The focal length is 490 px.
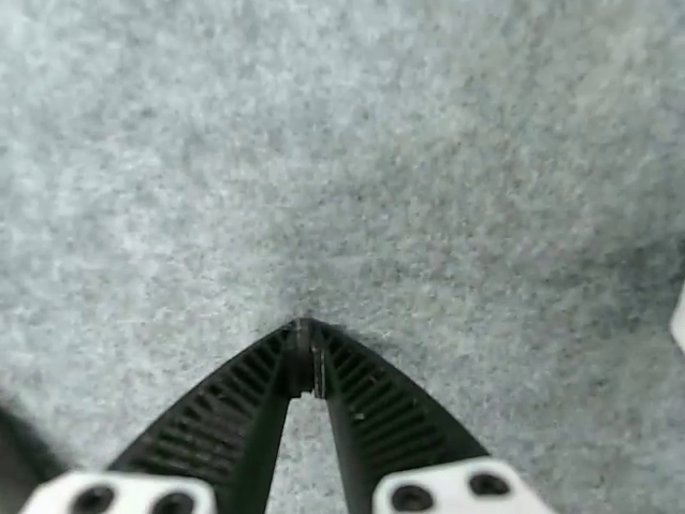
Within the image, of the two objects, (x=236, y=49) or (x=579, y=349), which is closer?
(x=236, y=49)

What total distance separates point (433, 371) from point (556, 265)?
3.8 centimetres

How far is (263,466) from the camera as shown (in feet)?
0.308

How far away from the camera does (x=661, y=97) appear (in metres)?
0.100

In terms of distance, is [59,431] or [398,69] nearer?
[398,69]

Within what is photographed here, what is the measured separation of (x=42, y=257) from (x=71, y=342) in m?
0.022

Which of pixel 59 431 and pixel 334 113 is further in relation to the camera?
pixel 59 431

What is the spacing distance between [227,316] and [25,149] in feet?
0.182

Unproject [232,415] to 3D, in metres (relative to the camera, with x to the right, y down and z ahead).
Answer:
(-0.021, 0.030, 0.091)

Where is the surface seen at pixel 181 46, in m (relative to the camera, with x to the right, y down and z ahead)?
(-0.032, -0.041, 0.095)

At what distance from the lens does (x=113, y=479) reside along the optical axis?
0.074 metres

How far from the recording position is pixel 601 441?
0.415 feet

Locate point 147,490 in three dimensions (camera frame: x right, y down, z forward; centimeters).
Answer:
(-2.9, 3.4, 7.2)

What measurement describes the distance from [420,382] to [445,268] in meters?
0.030

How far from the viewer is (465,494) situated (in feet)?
0.237

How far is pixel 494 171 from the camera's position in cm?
10.4

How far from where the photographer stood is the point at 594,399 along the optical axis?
0.122 metres

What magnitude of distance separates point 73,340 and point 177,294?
2.9cm

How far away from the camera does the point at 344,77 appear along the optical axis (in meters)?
0.098

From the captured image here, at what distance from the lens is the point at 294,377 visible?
0.363ft

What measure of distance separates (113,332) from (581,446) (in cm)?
12.0
